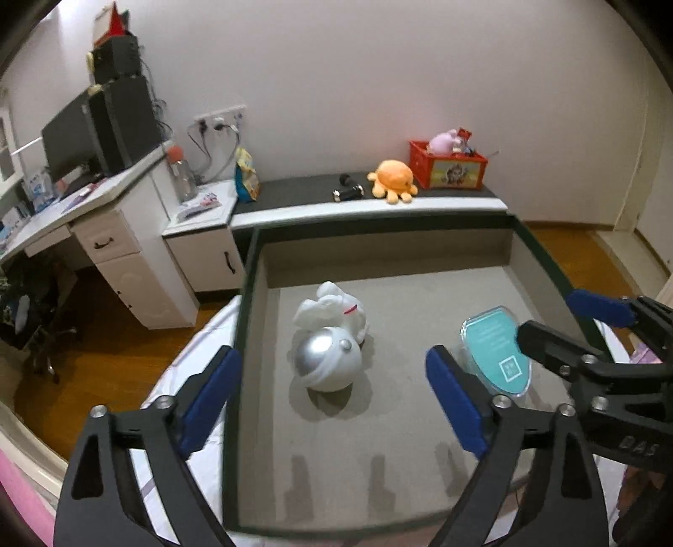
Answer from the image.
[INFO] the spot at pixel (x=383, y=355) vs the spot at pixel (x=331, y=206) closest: The spot at pixel (x=383, y=355).
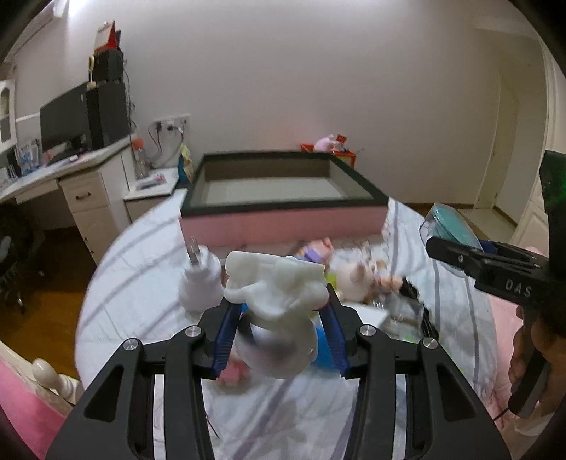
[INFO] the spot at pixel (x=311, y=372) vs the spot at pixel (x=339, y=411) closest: The spot at pixel (x=339, y=411).
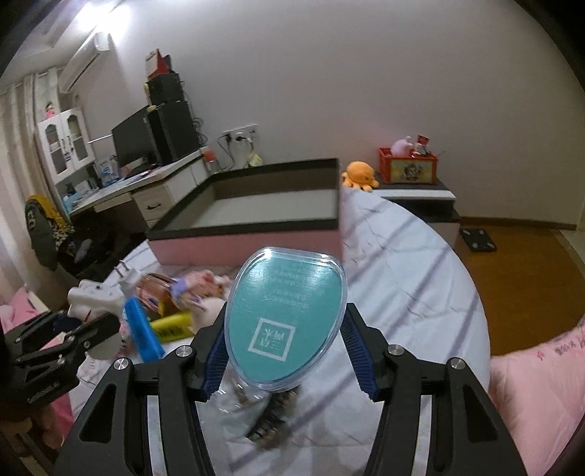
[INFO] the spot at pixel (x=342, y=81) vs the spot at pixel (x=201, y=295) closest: The spot at pixel (x=201, y=295).
